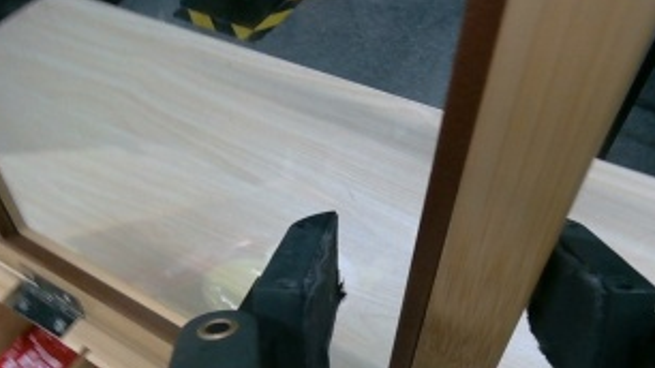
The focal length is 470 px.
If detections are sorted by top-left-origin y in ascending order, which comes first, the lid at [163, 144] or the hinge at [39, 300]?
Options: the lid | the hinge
the lid
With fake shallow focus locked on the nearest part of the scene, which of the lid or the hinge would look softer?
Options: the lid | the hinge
the lid
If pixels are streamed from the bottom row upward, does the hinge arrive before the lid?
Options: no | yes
yes
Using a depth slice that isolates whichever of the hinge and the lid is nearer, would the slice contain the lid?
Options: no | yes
no
